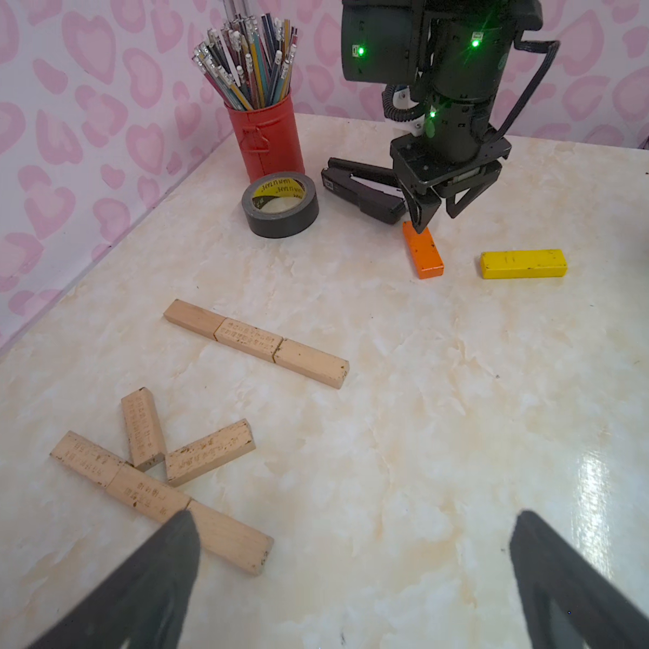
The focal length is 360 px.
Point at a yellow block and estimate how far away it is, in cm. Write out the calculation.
Location: (522, 265)
Edge pixels: (480, 266), (566, 263)
Size in the image = √((566 − 480)² + (266 − 263)²) = 86 px
Real size ≈ 9.6 cm
Depth = focal length × real size / size in the image = 360 × 9.6 / 86 = 40.2 cm
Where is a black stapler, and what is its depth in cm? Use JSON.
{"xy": [362, 187], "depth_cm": 49.2}
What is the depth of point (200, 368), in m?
0.392
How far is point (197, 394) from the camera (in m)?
0.373
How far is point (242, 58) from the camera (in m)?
0.451
